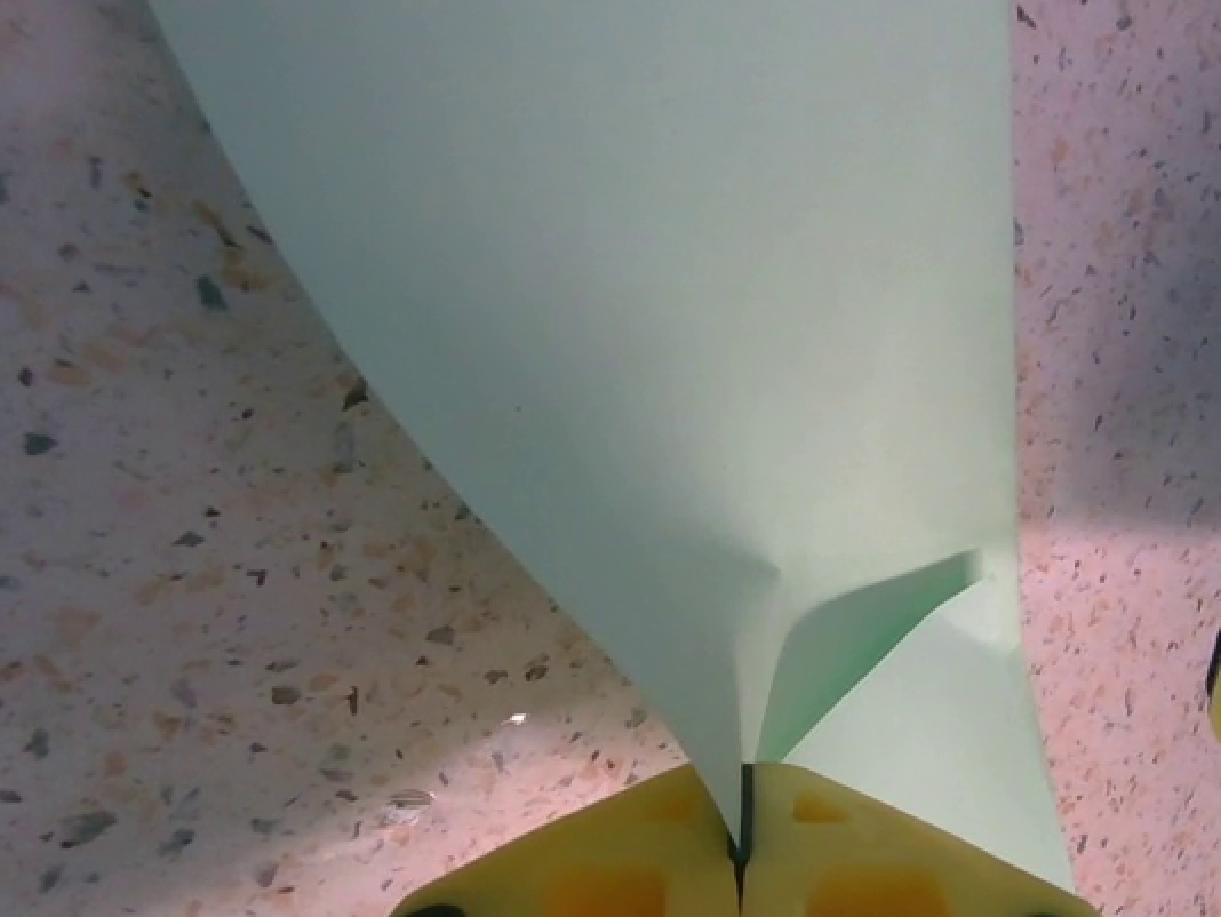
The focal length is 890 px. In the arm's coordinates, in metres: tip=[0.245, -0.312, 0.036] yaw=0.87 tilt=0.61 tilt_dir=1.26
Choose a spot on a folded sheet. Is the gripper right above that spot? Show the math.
Folded sheet: at (687, 280)
Spot straight below the gripper: (634, 708)
Offset right in the picture ≈ 0.008 m
Offset up in the picture ≈ 0.054 m
Picture right, in the arm's axes = (cos(yaw), sin(yaw)) = (cos(0.87), sin(0.87)) = (0.645, 0.764)
Picture up, in the arm's axes = (-sin(yaw), cos(yaw)) = (-0.764, 0.645)
Move = offset right × picture right + offset up × picture up = 0.008 × (0.645, 0.764) + 0.054 × (-0.764, 0.645) = (-0.036, 0.041) m
Goal = tip + move = (0.245, -0.312) + (-0.036, 0.041) = (0.209, -0.271) m
Distance to move = √((-0.036)² + 0.041²) = 0.055 m
Lined up (within 0.02 m)? 0.055 ≥ 0.02, so no
